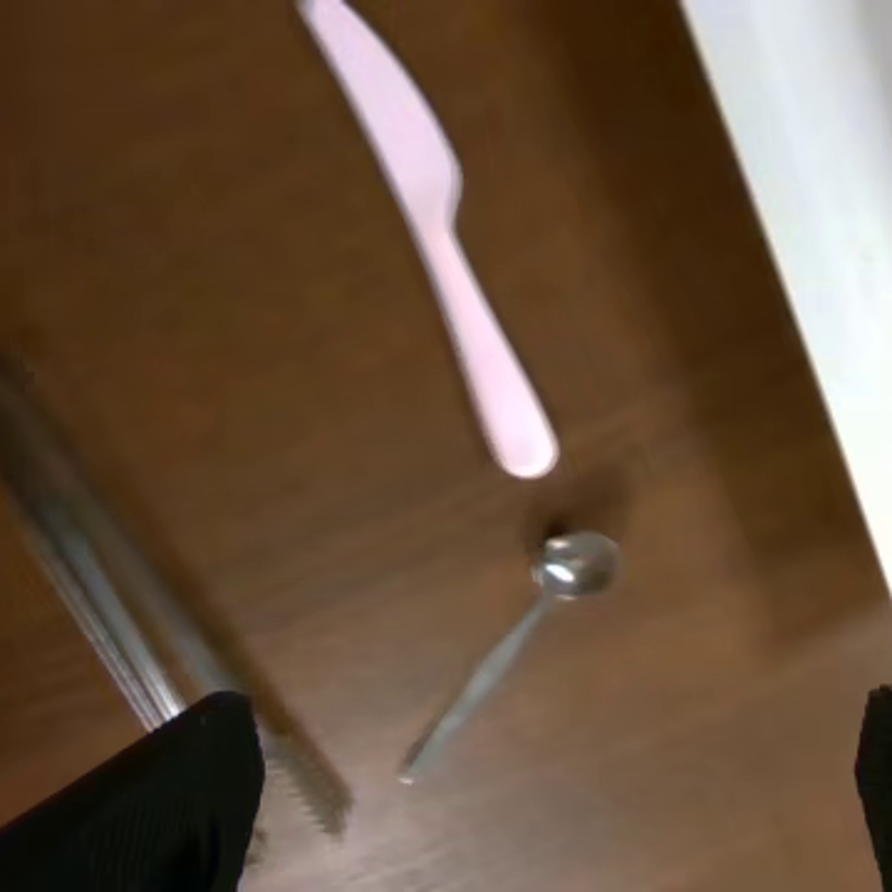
* **the grey metal strip at 92,583 distance (gripper tips):** 283 millimeters.
